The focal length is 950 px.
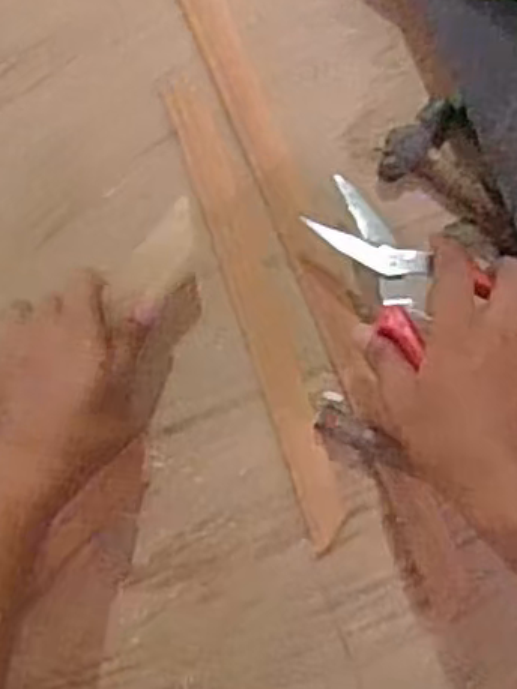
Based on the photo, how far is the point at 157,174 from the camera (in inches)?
25.11

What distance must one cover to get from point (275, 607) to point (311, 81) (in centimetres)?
34.8

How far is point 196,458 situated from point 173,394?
4.6 cm

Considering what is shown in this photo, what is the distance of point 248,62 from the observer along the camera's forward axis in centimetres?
62.4

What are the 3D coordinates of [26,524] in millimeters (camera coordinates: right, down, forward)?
(-115, 87, 481)

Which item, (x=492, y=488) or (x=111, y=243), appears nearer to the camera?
(x=492, y=488)

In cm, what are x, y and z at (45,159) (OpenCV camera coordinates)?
(-14.9, -12.9, 65.1)

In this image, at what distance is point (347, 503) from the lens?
63.8cm

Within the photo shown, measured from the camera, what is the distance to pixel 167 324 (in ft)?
2.076

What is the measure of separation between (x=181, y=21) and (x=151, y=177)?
0.109 m

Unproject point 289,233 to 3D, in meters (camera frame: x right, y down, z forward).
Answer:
(0.020, -0.074, 0.628)

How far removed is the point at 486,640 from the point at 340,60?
1.261ft

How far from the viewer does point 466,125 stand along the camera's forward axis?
1.932 ft

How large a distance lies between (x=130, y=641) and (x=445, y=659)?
0.667 feet

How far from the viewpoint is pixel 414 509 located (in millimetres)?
623

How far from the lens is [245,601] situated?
0.654 m

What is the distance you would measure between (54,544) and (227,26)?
14.35 inches

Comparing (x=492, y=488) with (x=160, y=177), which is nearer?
(x=492, y=488)

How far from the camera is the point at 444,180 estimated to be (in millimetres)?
596

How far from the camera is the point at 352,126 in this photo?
623 mm

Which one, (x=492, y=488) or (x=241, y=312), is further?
(x=241, y=312)
